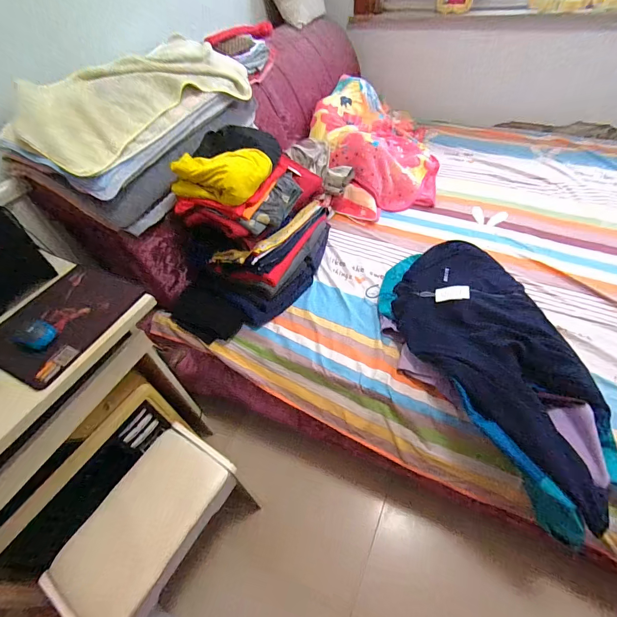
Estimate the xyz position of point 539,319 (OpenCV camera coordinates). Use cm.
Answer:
(58.4, 2.9, 84.4)

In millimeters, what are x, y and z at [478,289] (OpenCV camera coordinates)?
(472, -53, 930)

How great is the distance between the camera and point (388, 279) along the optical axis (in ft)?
3.643

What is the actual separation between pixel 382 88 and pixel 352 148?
97.2cm

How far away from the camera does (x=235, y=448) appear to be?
1.185 meters

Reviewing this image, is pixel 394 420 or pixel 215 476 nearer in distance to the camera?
pixel 215 476

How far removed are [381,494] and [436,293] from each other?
64.4 cm

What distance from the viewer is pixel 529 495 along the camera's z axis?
0.779m

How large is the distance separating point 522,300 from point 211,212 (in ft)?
2.869

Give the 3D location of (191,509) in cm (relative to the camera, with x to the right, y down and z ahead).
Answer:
(-26.2, 45.0, 74.6)

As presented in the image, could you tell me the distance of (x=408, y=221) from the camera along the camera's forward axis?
1.381 metres

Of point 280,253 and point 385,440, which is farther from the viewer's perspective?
point 280,253

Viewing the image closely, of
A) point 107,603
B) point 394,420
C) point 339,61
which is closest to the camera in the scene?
point 107,603

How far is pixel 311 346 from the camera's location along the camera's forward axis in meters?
1.032

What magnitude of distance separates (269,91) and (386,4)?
0.962 meters

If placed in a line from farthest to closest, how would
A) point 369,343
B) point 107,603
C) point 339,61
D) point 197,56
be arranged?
1. point 339,61
2. point 197,56
3. point 369,343
4. point 107,603

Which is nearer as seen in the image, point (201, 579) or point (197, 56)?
point (201, 579)

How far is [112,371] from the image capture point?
2.459 ft

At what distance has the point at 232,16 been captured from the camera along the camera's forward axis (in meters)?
1.550

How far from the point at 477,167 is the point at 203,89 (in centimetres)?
124.7

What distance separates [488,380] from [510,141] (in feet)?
4.633

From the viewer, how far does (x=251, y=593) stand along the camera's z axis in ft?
3.134

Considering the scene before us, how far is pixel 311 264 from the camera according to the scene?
1162 mm
